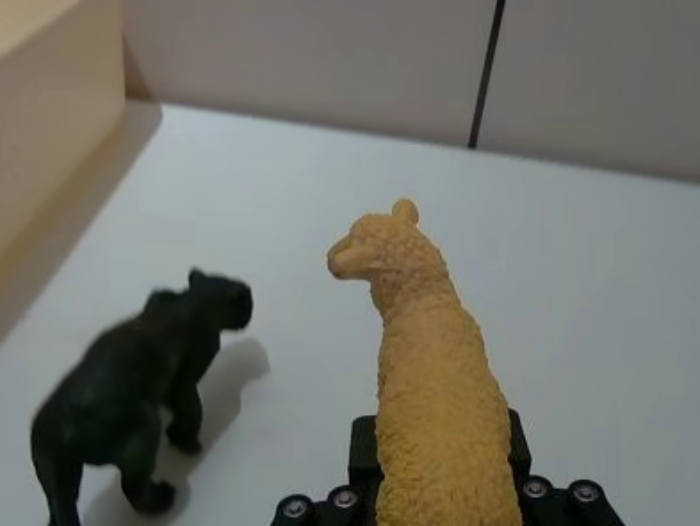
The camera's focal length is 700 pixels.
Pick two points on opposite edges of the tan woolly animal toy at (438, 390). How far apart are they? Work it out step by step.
Real span ≈ 2.6 cm
Edge pixels: (379, 402), (496, 379)
Span in the image = √((496 - 379)² + (402 - 379)²) = 119 px
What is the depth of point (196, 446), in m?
0.22
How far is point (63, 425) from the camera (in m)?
0.16
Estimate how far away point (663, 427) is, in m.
0.27
